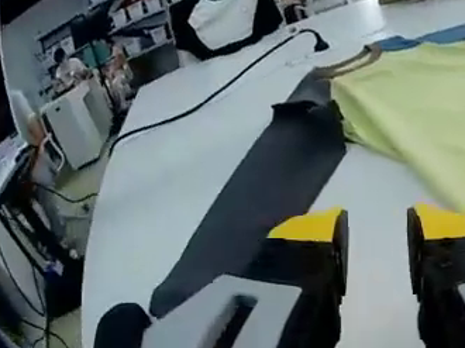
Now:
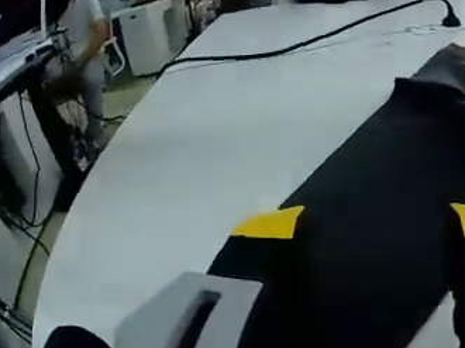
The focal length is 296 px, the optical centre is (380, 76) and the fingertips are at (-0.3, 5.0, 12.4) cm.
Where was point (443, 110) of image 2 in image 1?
[304, 120]
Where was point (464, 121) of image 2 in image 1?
[317, 124]
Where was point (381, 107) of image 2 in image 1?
[264, 131]
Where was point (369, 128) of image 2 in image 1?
[256, 150]
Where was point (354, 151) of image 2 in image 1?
[244, 171]
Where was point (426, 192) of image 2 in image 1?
[290, 188]
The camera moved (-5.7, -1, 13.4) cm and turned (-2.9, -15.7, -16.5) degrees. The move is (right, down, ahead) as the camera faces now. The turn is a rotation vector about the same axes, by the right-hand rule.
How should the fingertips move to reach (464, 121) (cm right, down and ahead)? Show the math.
Match in image 1: (317, 124)
Lens distortion: too large to triangulate
Depth: about 22.2 cm
Right of the camera: about 6.5 cm
Down from the camera: about 3.5 cm
From the fingertips = (right, down, depth) - fingertips = (6.5, 3.5, 22.2) - (-0.3, 5.0, 12.4) = (6.8, -1.5, 9.8) cm
Between the fingers? no
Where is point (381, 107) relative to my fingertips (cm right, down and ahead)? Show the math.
Match in image 1: (264, 131)
Lens distortion: too large to triangulate
Depth: about 27.5 cm
Right of the camera = (x - centre x) * depth / focal length = (381 - 380) * 27.5 / 296 = 0.1 cm
Down from the camera = (y - centre y) * depth / focal length = (107 - 76) * 27.5 / 296 = 2.9 cm
From the fingertips = (right, down, depth) - fingertips = (0.1, 2.9, 27.5) - (-0.3, 5.0, 12.4) = (0.4, -2.1, 15.1) cm
Between the fingers? no
